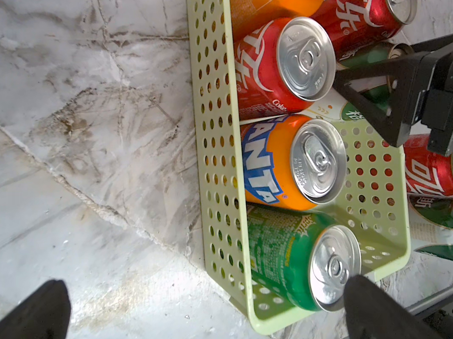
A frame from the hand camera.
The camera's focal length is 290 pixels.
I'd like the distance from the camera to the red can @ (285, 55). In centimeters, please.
~19.0 cm
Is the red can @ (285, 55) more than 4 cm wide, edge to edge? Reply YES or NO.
YES
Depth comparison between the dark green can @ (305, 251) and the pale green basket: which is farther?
the pale green basket
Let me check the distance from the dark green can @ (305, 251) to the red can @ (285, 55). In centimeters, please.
~12.2 cm
